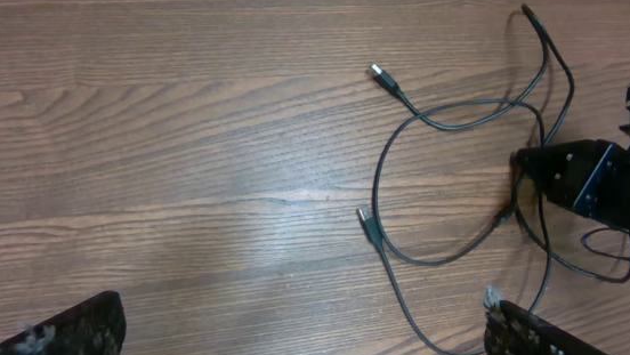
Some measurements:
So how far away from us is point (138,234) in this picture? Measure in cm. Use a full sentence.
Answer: The z-distance from the camera to point (138,234) is 34.6 centimetres.
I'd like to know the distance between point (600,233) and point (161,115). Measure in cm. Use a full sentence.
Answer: Taking depth into account, point (600,233) and point (161,115) are 51.0 centimetres apart.
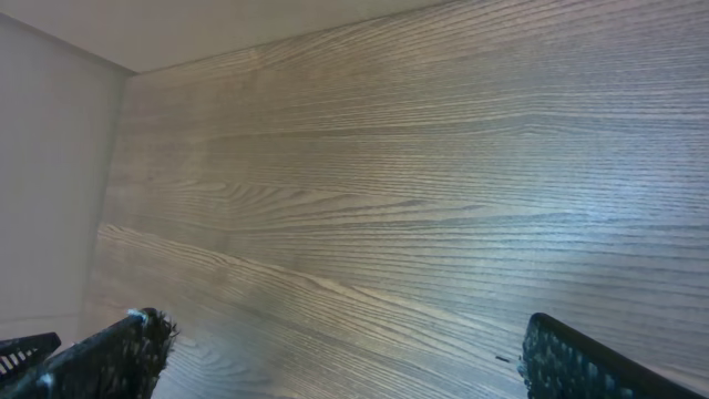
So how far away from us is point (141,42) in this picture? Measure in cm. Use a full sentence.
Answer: The z-distance from the camera to point (141,42) is 71.9 centimetres.
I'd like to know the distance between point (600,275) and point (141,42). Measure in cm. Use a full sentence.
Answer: Taking depth into account, point (600,275) and point (141,42) are 85.4 centimetres apart.
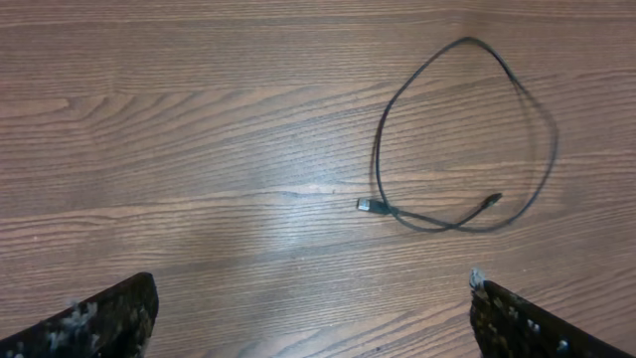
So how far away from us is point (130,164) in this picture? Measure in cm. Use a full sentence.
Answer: The z-distance from the camera to point (130,164) is 35.1 centimetres.
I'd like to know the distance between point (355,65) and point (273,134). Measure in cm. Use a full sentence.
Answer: Taking depth into account, point (355,65) and point (273,134) are 14.0 centimetres apart.
